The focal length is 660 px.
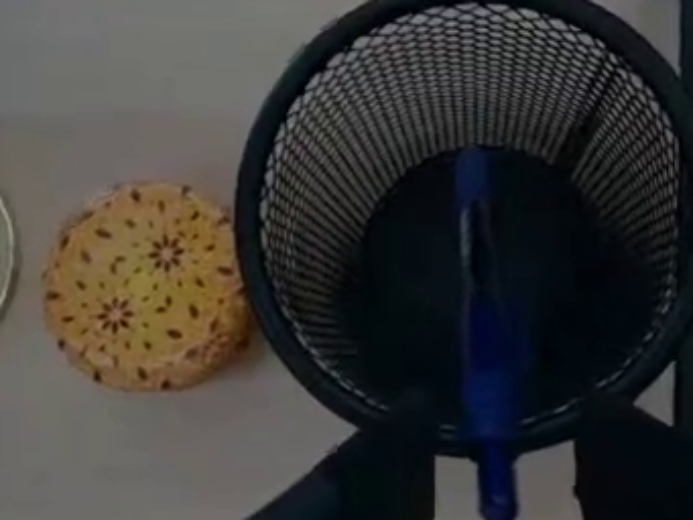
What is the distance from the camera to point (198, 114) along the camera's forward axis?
24.0 cm

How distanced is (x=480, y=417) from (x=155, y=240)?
11.9cm

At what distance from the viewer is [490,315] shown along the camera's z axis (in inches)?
5.01

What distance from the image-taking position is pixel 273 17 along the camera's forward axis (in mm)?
239

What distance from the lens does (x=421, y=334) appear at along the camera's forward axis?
0.200 metres

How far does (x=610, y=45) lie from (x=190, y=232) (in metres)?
0.123

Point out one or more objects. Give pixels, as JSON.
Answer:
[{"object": "mesh cup", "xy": [578, 238]}]

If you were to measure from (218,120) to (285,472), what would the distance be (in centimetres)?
12.2

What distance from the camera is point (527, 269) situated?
7.72 inches

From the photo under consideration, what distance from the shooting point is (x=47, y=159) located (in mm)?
251

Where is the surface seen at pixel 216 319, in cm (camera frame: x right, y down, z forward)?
(-3.5, 1.7, 18.9)

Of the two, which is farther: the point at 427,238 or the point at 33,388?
the point at 33,388

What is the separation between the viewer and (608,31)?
118 mm

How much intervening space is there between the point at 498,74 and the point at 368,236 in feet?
0.231

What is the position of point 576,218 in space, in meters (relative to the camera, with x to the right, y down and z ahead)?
(0.071, -0.013, 0.196)

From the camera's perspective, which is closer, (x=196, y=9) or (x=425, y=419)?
(x=425, y=419)

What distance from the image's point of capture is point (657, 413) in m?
0.189

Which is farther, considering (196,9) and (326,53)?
(196,9)
